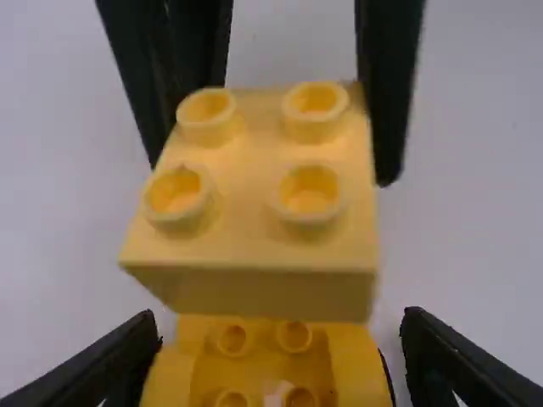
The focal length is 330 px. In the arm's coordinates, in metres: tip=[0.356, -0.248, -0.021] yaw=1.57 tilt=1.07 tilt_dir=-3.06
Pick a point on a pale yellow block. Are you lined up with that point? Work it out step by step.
Pale yellow block: pixel (255, 186)
Going straight down, the gripper lands at: (280, 326)
Gap right in the image: about 0.006 m (as if seen from straight overhead; perspective puts the point's pixel left of the landing spot)
Gap up in the image: about 0.003 m
Image right, in the arm's axes = (cos(yaw), sin(yaw)) = (cos(1.57), sin(1.57)) = (0.001, 1.000)
Image up, in the arm's axes = (-sin(yaw), cos(yaw)) = (-1.000, 0.001)
Move = gap right * image right + gap up * image up = 0.006 * (0.001, 1.000) + 0.003 * (-1.000, 0.001) = (-0.003, 0.006) m
Goal = tip + move = (0.356, -0.248) + (-0.003, 0.006) = (0.353, -0.242) m
Length of the move = sqrt((-0.003)^2 + 0.006^2) = 0.007 m
Lined up (within 0.02 m)? 0.007 < 0.02, so yes
